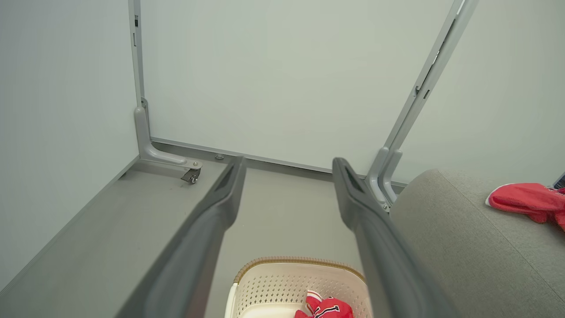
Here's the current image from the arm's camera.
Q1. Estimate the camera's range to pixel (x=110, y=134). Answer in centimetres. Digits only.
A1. 56.8

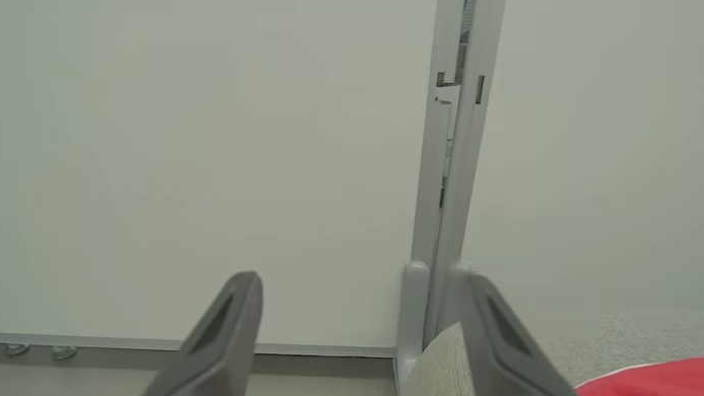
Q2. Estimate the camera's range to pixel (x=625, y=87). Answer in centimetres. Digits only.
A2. 64.5

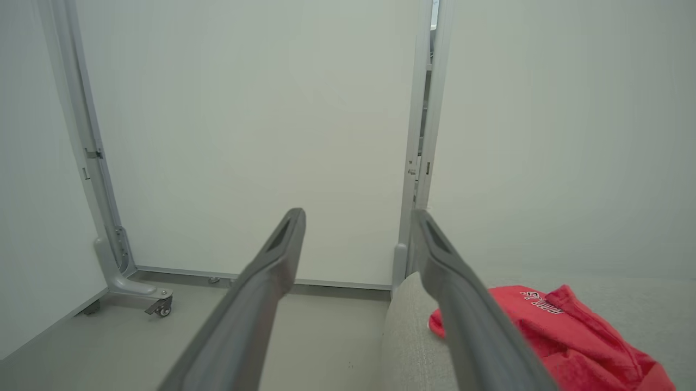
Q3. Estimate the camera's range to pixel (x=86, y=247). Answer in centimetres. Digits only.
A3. 74.8

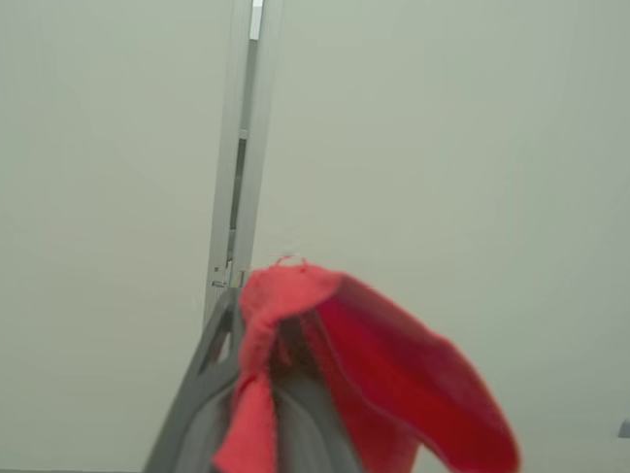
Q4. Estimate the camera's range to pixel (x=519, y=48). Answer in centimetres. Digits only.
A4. 99.9

